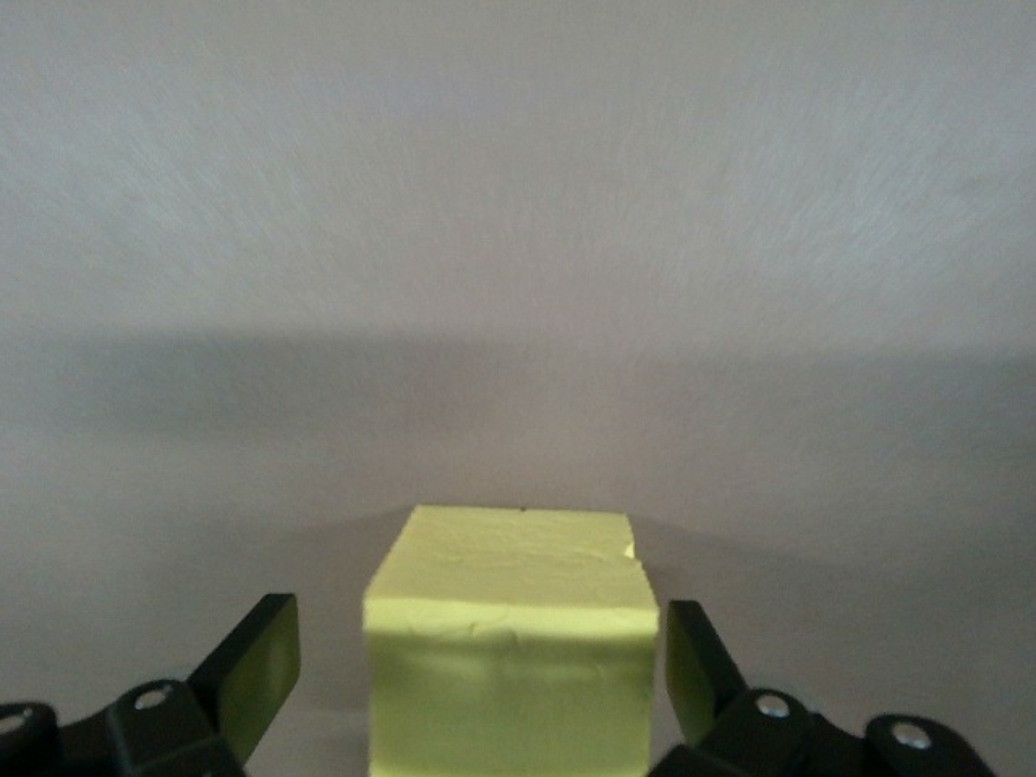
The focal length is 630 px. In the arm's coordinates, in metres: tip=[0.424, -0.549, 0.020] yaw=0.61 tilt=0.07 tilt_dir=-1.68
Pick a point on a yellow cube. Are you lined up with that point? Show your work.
Yellow cube: pixel (512, 641)
Spot straight below the gripper: (483, 632)
Offset right in the image ≈ 0.009 m
Offset up in the image ≈ 0.015 m
Image right, in the arm's axes = (cos(yaw), sin(yaw)) = (cos(0.61), sin(0.61)) = (0.820, 0.573)
Image up, in the arm's axes = (-sin(yaw), cos(yaw)) = (-0.573, 0.820)
Move = offset right × image right + offset up × image up = 0.009 × (0.820, 0.573) + 0.015 × (-0.573, 0.820) = (-0.001, 0.017) m
Target = tip + move = (0.424, -0.549) + (-0.001, 0.017) = (0.423, -0.532) m
Distance to move = √((-0.001)² + 0.017²) = 0.017 m
Lined up (within 0.02 m)? 0.017 < 0.02, so yes
